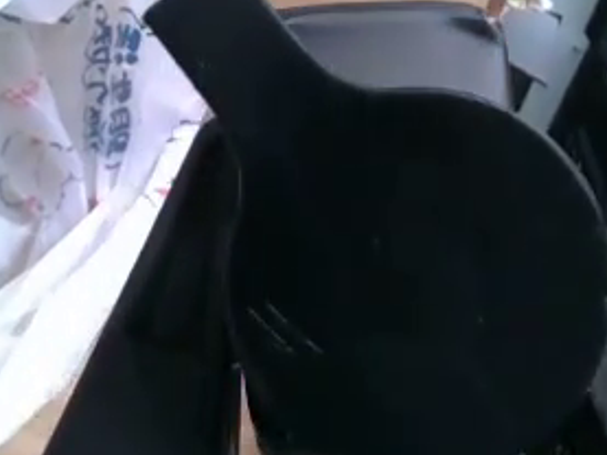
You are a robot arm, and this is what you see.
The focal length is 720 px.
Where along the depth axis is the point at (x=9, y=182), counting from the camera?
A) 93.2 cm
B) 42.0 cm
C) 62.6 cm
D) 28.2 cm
B
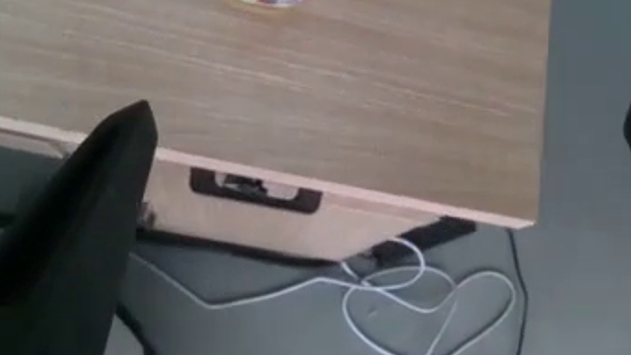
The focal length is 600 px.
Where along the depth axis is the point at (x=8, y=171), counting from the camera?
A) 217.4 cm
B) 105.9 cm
B
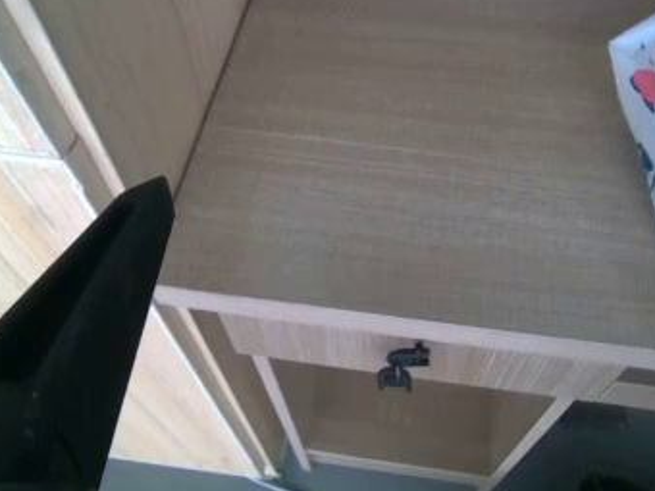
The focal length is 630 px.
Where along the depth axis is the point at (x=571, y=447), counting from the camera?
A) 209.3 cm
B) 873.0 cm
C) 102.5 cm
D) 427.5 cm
C
